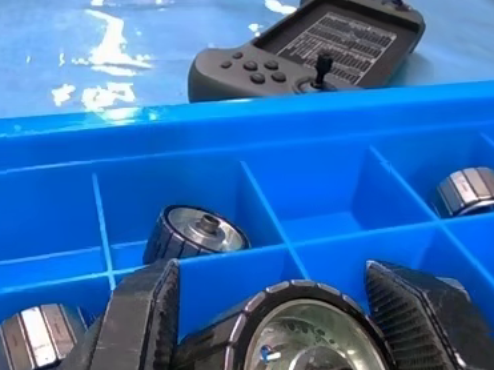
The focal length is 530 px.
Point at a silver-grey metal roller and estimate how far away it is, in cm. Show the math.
Pixel: (188, 232)
Edge pixels: (151, 236), (234, 223)
Apparent size = sqrt((234 - 151)^2 + (236 - 223)^2) = 84 px
Actual size ≈ 2.7 cm
Depth = focal length * actual size / apparent size = 530 * 2.7 / 84 = 17.0 cm
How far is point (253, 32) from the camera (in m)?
0.389
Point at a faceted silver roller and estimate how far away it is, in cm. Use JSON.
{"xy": [478, 189], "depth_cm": 19.1}
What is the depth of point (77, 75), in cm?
31.1
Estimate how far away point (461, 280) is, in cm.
16.2
